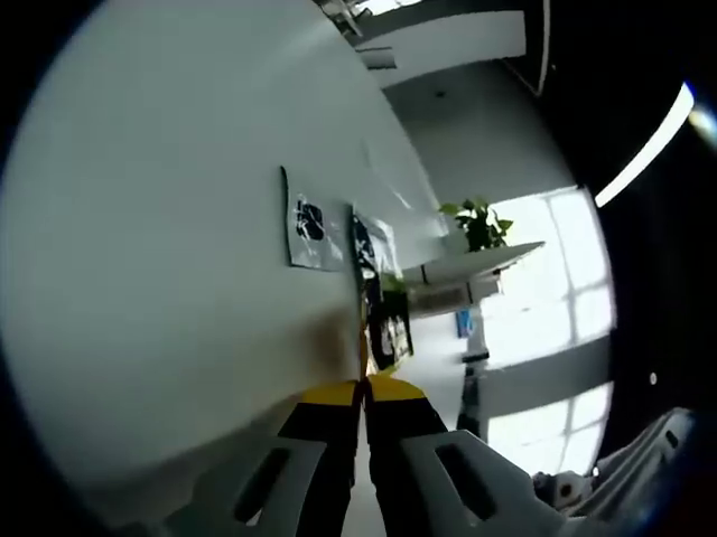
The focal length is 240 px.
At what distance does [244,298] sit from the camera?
3.67 inches

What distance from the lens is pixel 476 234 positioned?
100.9cm

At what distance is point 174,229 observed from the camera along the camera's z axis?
67 mm

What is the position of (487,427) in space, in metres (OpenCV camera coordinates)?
(1.496, 1.909, 2.075)

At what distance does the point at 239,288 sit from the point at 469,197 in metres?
2.73

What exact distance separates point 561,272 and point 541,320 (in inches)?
22.82

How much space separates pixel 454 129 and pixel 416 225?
8.855 ft

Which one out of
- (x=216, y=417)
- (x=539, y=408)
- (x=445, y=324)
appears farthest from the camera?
(x=539, y=408)

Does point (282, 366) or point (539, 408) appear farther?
point (539, 408)

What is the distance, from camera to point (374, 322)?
0.19m

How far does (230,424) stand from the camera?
0.220 feet

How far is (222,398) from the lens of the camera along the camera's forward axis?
6.9 centimetres

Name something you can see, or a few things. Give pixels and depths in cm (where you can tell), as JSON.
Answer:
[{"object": "thin gold packet", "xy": [366, 348]}, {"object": "flat packets", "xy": [309, 223], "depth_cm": 14.9}, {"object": "potted plant", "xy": [478, 223], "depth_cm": 100.9}]

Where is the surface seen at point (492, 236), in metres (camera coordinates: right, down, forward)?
(0.620, -0.153, 1.013)

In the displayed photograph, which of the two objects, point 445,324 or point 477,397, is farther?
point 477,397

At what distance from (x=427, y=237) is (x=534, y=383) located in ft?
8.50

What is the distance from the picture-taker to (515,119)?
209.1 centimetres

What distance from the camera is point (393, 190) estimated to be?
390mm
